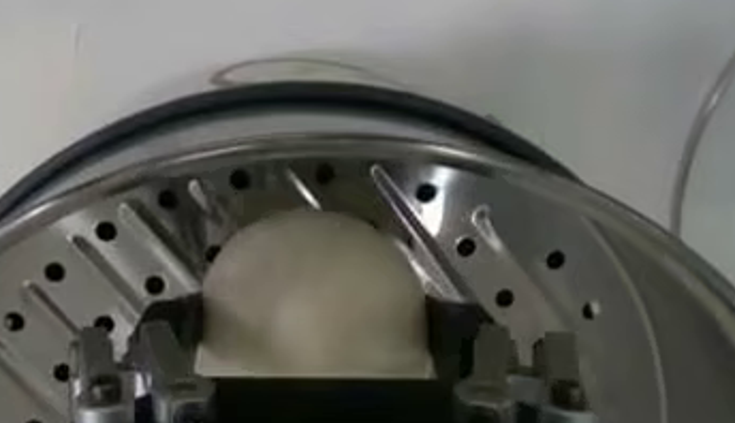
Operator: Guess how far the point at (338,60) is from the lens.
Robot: 36.6 cm
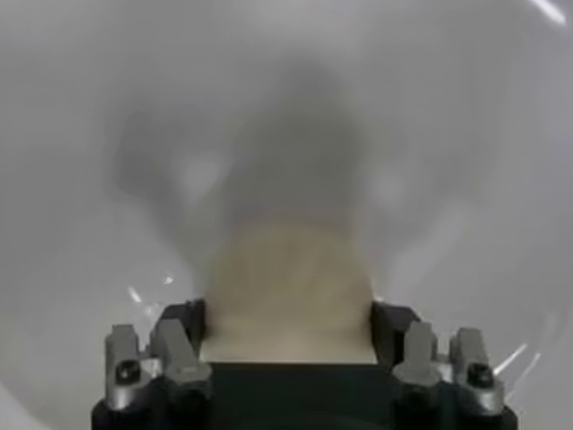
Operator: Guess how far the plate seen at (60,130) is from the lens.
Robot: 24.0 cm
